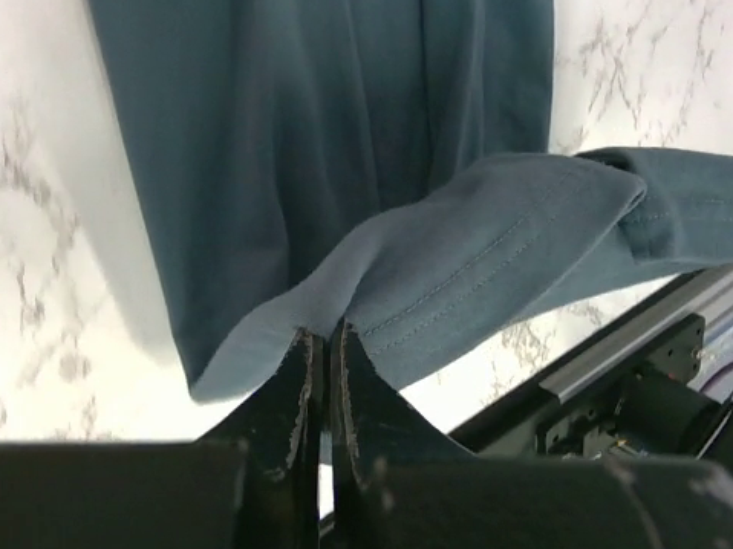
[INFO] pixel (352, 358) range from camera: 11.3 centimetres
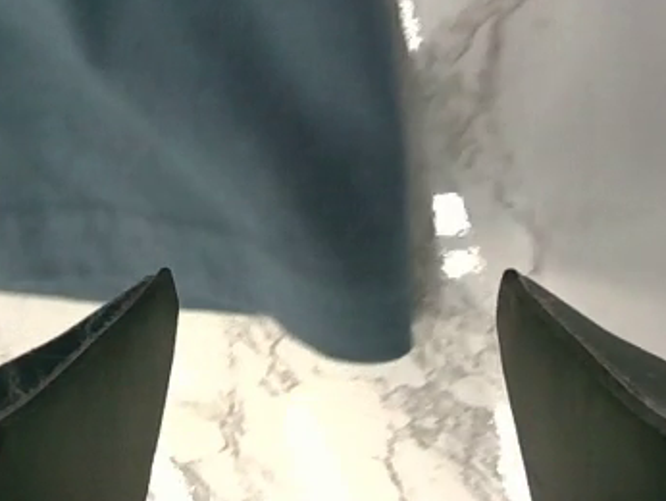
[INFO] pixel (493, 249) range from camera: 16.2 centimetres
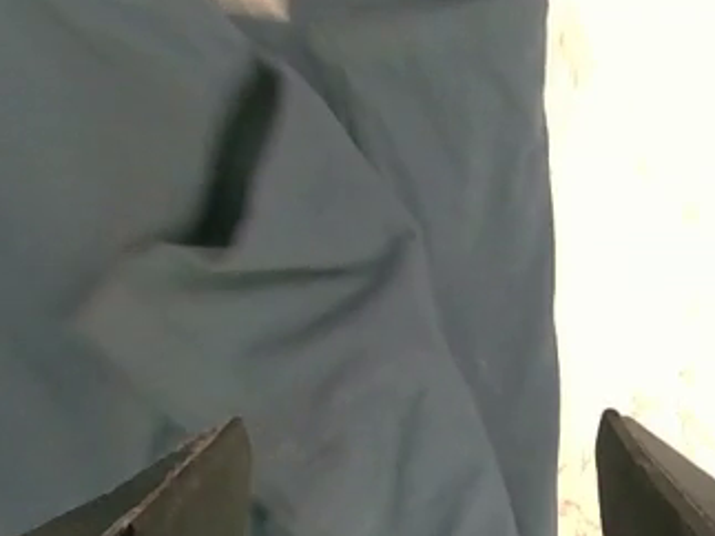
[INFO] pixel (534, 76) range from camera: 37.3 centimetres
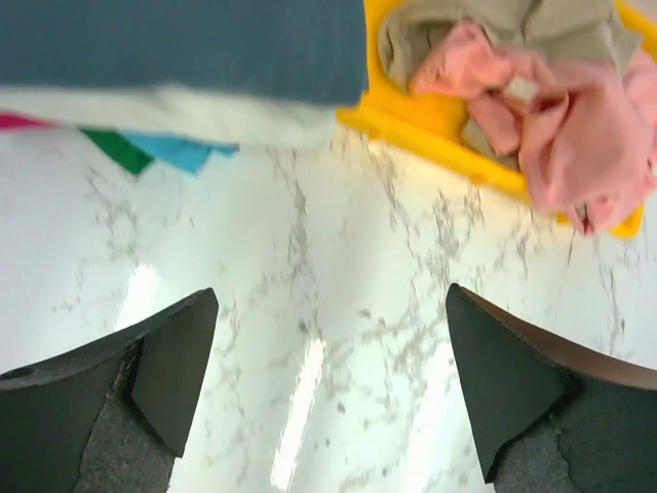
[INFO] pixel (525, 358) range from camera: 8.8 centimetres
